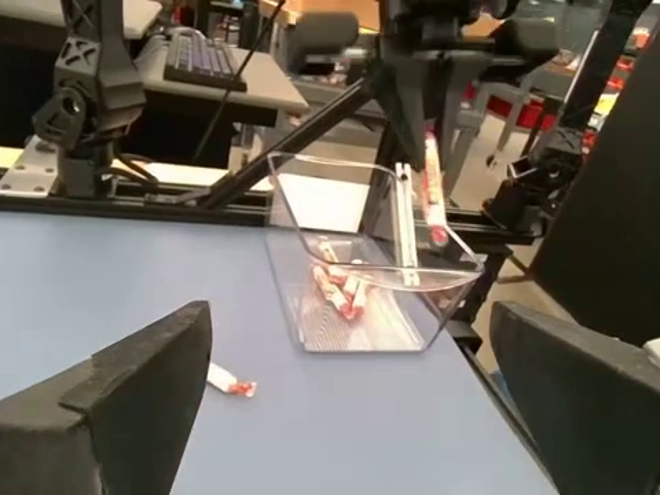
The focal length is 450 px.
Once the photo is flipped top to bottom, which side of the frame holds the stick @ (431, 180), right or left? Right
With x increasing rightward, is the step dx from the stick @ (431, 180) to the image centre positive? No
